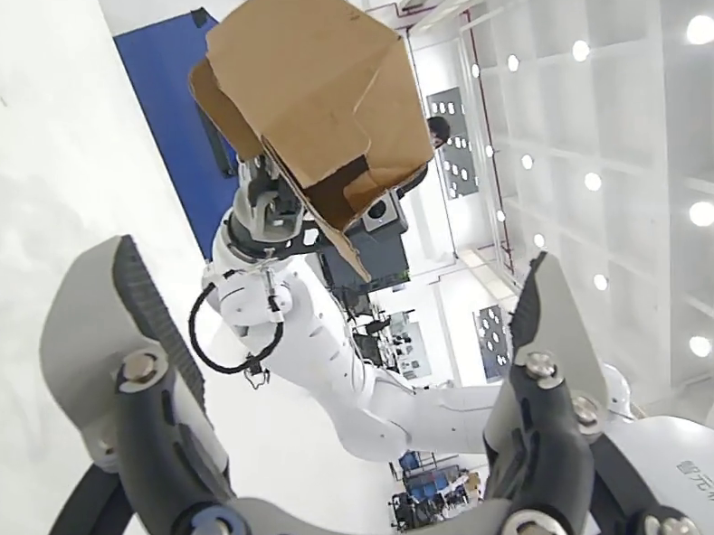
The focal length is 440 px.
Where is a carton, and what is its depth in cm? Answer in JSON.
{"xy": [299, 79], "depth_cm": 20.8}
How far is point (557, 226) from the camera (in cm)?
602.3
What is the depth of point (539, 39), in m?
5.43
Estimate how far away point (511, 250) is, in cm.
694.0
